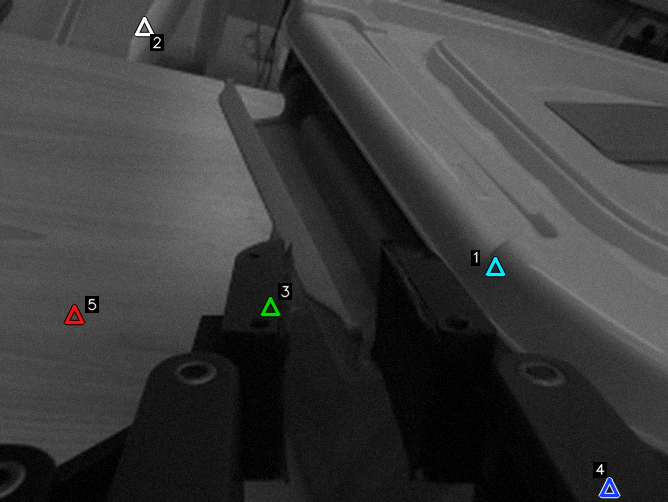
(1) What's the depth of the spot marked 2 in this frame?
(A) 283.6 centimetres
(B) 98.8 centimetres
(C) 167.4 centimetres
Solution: C
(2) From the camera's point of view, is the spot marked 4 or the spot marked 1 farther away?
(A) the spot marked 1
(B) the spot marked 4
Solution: A
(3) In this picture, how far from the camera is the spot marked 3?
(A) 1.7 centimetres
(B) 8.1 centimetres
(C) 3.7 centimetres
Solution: B
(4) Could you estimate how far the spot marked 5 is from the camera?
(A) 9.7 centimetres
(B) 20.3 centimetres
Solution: B
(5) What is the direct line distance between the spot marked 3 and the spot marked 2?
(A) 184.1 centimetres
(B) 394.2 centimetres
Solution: A
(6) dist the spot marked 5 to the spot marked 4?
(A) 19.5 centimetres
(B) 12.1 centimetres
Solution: A
